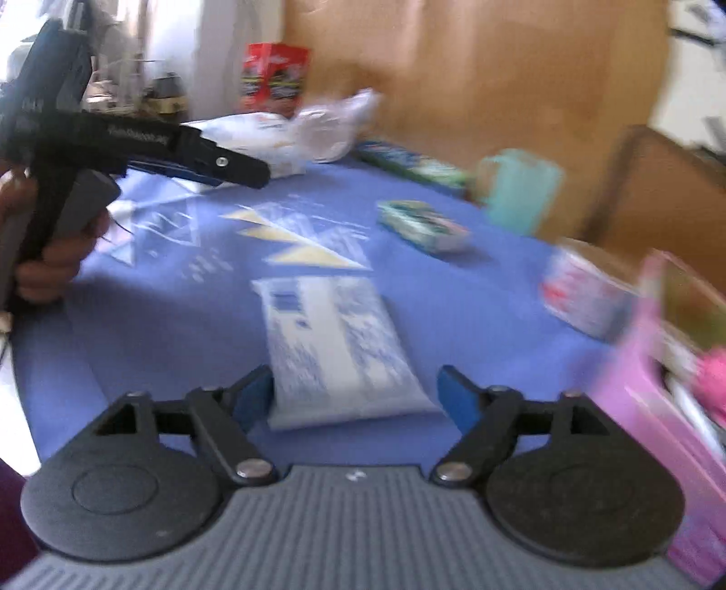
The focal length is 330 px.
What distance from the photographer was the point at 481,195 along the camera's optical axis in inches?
18.37

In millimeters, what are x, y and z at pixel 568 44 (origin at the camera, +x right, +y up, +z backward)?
(318, 364, -319)

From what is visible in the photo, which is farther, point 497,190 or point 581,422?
point 497,190

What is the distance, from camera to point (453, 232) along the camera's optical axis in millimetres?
300

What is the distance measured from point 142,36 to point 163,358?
1.096 metres

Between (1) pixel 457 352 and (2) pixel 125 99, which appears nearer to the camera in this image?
(1) pixel 457 352

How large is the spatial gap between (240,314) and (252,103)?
485mm

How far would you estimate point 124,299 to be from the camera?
18.9 cm

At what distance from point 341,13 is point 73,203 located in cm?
65.6

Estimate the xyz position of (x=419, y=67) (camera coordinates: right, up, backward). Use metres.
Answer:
(0.116, 0.391, -0.491)

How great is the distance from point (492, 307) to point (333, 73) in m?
0.600

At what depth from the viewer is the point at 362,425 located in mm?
152

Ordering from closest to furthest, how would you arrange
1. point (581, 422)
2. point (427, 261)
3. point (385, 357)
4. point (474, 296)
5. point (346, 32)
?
point (581, 422) < point (385, 357) < point (474, 296) < point (427, 261) < point (346, 32)

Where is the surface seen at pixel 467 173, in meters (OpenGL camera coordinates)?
(0.177, 0.183, -0.483)

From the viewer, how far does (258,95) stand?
0.497 meters

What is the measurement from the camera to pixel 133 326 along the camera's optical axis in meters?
0.174

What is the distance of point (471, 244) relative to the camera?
0.333 metres

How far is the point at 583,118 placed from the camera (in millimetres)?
365

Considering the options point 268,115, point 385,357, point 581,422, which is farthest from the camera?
point 268,115

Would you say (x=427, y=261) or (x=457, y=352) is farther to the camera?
(x=427, y=261)

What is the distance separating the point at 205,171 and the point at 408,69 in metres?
0.524

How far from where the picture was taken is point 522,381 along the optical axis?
7.14 inches

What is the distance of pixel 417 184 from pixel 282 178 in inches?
8.16
